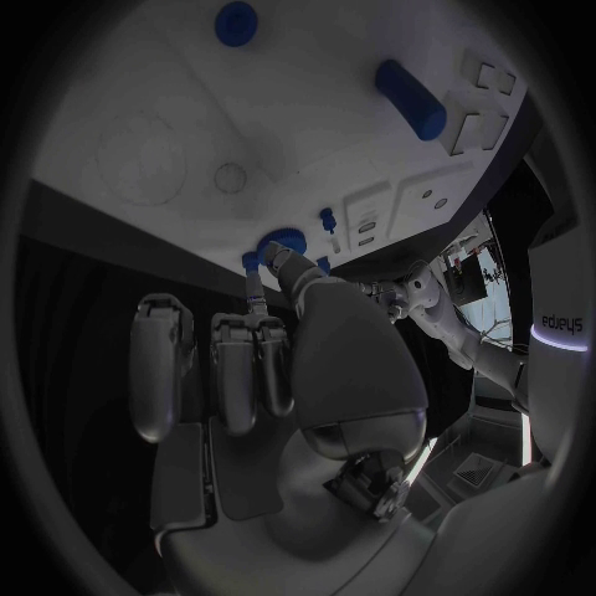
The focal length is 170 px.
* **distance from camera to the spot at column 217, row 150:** 8.1 cm
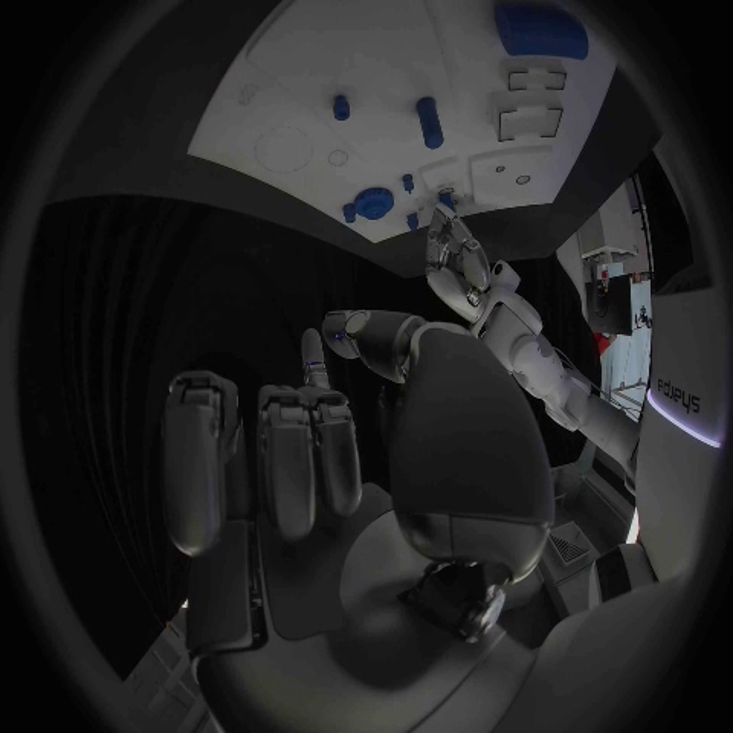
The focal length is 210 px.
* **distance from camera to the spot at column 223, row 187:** 18.4 cm
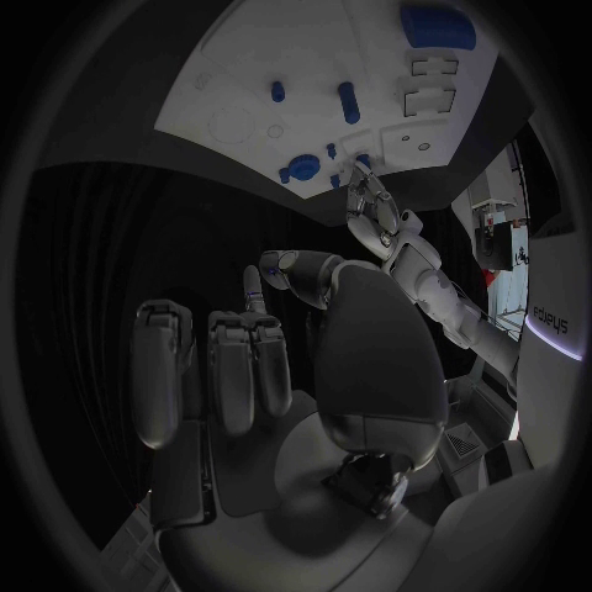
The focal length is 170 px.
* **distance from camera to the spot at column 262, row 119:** 16.6 cm
